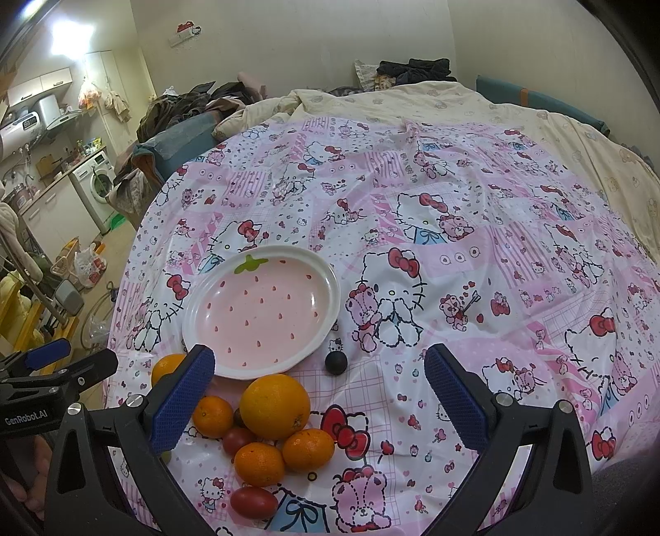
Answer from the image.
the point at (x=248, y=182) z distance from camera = 53.5 centimeters
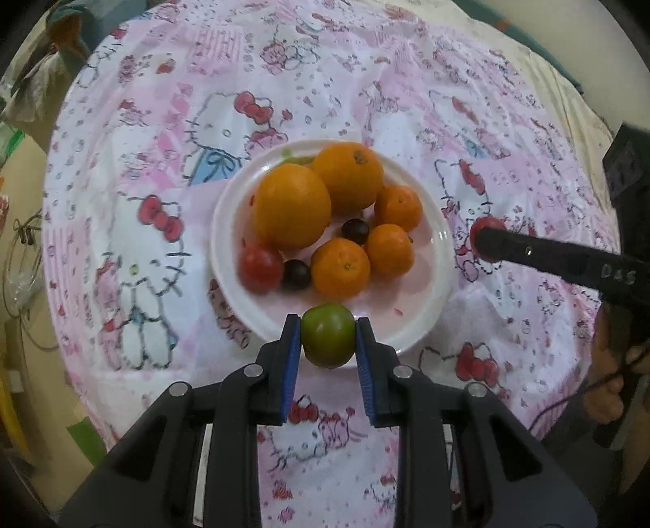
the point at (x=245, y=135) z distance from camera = 21.5 centimeters
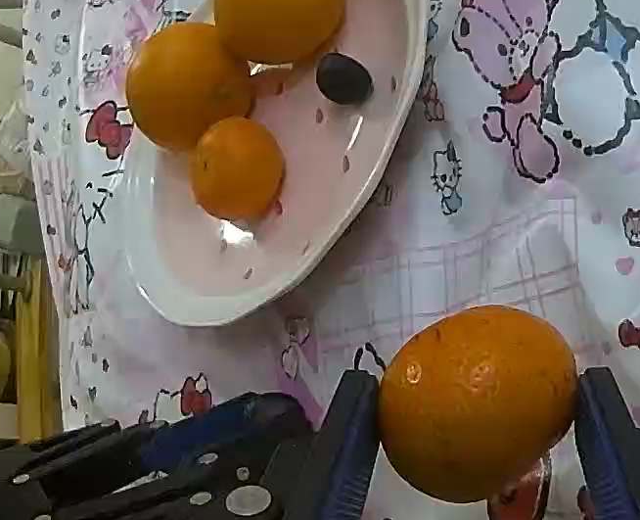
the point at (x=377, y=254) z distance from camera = 21.7 centimeters
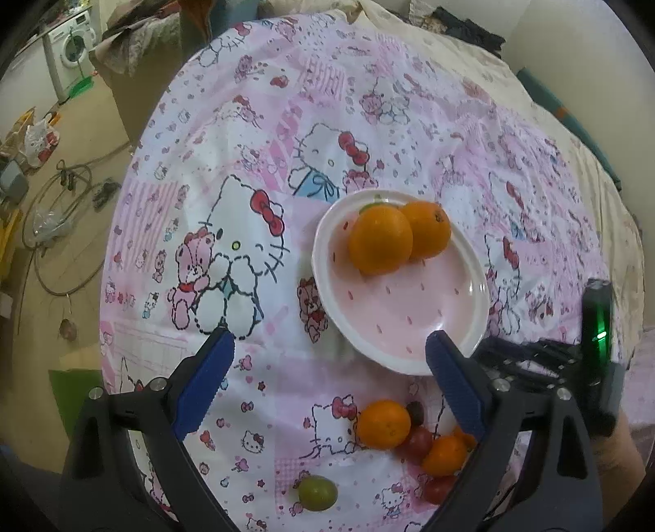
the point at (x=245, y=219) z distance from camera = 19.7 centimeters
